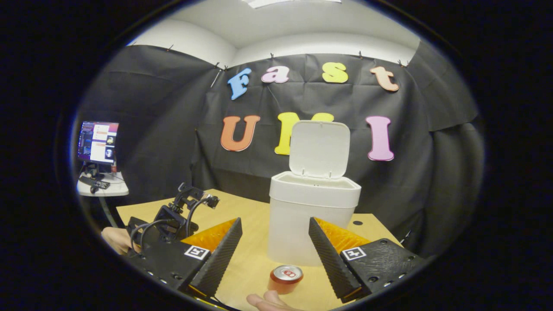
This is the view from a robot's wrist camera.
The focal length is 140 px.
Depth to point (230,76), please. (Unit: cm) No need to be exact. I'd estimate 105 cm.
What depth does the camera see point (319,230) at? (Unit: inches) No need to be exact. That's 4 in.
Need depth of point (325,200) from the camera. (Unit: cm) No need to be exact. Depth: 25 cm.
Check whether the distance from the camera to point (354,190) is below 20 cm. no
